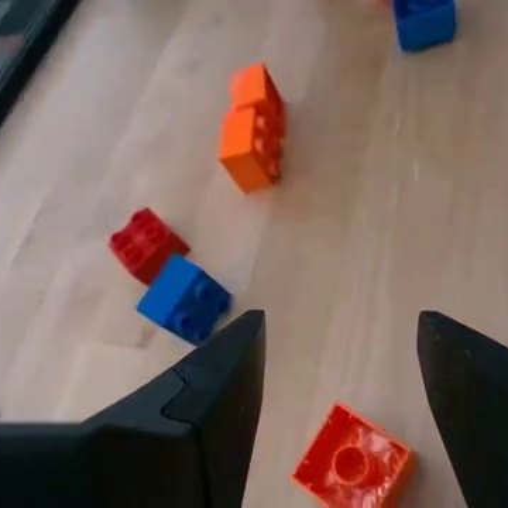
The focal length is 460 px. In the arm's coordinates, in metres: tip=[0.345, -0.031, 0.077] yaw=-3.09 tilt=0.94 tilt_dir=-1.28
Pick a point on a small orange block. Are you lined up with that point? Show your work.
Small orange block: at (352, 459)
Going straight down, the gripper lands at: (392, 417)
Gap right in the picture ≈ -0.013 m
Gap up in the picture ≈ -0.017 m
Picture right, in the arm's axes = (cos(yaw), sin(yaw)) = (cos(-3.09), sin(-3.09)) = (-0.999, -0.052)
Picture up, in the arm's axes = (-sin(yaw), cos(yaw)) = (0.052, -0.999)
Move = gap right × picture right + gap up × picture up = -0.013 × (-0.999, -0.052) + (-0.017) × (0.052, -0.999) = (0.012, 0.018) m
New position = tip + move = (0.345, -0.031) + (0.012, 0.018) = (0.357, -0.013) m
Distance to move = √(0.012² + 0.018²) = 0.022 m
Lined up (within 0.02 m)? 0.022 ≥ 0.02, so no
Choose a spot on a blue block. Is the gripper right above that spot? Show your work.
Blue block: at (184, 299)
Going straight down, the gripper lands at: (392, 417)
Gap right in the picture ≈ -0.083 m
Gap up in the picture ≈ 0.051 m
Picture right, in the arm's axes = (cos(yaw), sin(yaw)) = (cos(-3.09), sin(-3.09)) = (-0.999, -0.052)
Picture up, in the arm's axes = (-sin(yaw), cos(yaw)) = (0.052, -0.999)
Move = gap right × picture right + gap up × picture up = -0.083 × (-0.999, -0.052) + 0.051 × (0.052, -0.999) = (0.086, -0.047) m
New position = tip + move = (0.345, -0.031) + (0.086, -0.047) = (0.431, -0.078) m
Distance to move = √(0.086² + (-0.047)²) = 0.098 m
Lined up (within 0.02 m)? 0.098 ≥ 0.02, so no
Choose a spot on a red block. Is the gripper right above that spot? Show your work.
Red block: at (143, 244)
Going straight down, the gripper lands at: (392, 417)
Gap right in the picture ≈ -0.121 m
Gap up in the picture ≈ 0.095 m
Picture right, in the arm's axes = (cos(yaw), sin(yaw)) = (cos(-3.09), sin(-3.09)) = (-0.999, -0.052)
Picture up, in the arm's axes = (-sin(yaw), cos(yaw)) = (0.052, -0.999)
Move = gap right × picture right + gap up × picture up = -0.121 × (-0.999, -0.052) + 0.095 × (0.052, -0.999) = (0.126, -0.089) m
New position = tip + move = (0.345, -0.031) + (0.126, -0.089) = (0.471, -0.120) m
Distance to move = √(0.126² + (-0.089)²) = 0.154 m
Lined up (within 0.02 m)? 0.154 ≥ 0.02, so no
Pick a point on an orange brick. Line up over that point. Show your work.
Orange brick: at (254, 129)
Going straight down, the gripper lands at: (392, 417)
Gap right in the picture ≈ -0.053 m
Gap up in the picture ≈ 0.146 m
Picture right, in the arm's axes = (cos(yaw), sin(yaw)) = (cos(-3.09), sin(-3.09)) = (-0.999, -0.052)
Picture up, in the arm's axes = (-sin(yaw), cos(yaw)) = (0.052, -0.999)
Move = gap right × picture right + gap up × picture up = -0.053 × (-0.999, -0.052) + 0.146 × (0.052, -0.999) = (0.061, -0.143) m
New position = tip + move = (0.345, -0.031) + (0.061, -0.143) = (0.406, -0.174) m
Distance to move = √(0.061² + (-0.143)²) = 0.155 m
Lined up already (within 0.02 m)? 0.155 ≥ 0.02, so no
